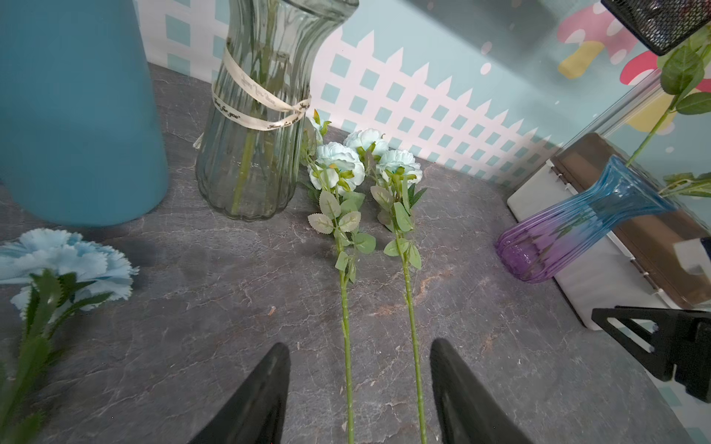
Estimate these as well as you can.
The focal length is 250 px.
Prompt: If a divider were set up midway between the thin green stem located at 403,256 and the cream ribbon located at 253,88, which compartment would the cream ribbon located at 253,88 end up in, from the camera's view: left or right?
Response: left

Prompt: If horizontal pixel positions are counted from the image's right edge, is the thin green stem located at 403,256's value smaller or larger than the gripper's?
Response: smaller

